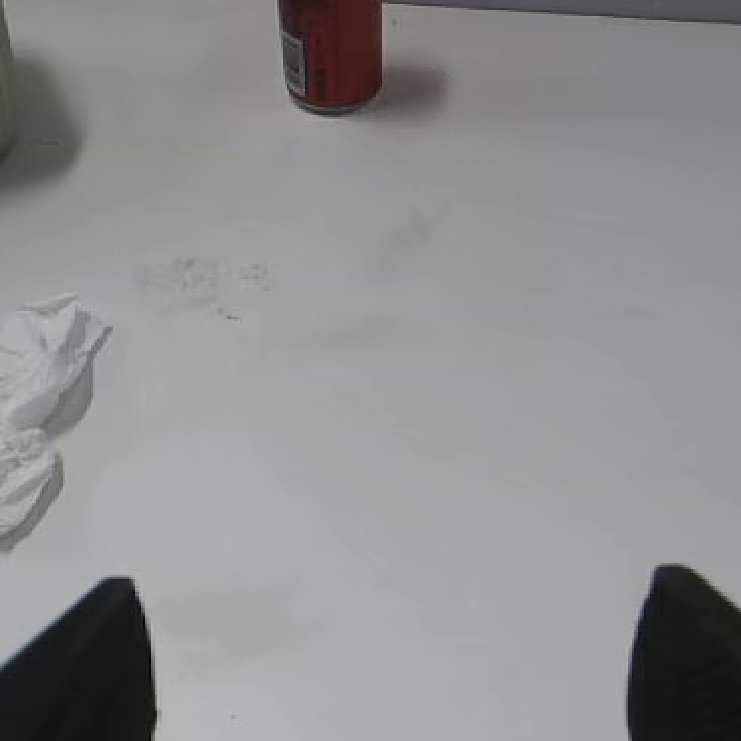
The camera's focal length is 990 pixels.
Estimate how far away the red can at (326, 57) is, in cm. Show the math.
True size ≈ 5.3 cm
Endpoints: (283, 57), (380, 57)
Size in pixels = 380 − 283 = 97 px
Distance from the camera = focal length × true size / size in pixels = 990 × 5.3 / 97 = 54.1 cm
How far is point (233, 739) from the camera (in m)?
0.330
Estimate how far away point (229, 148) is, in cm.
54.1
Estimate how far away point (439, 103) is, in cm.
57.0
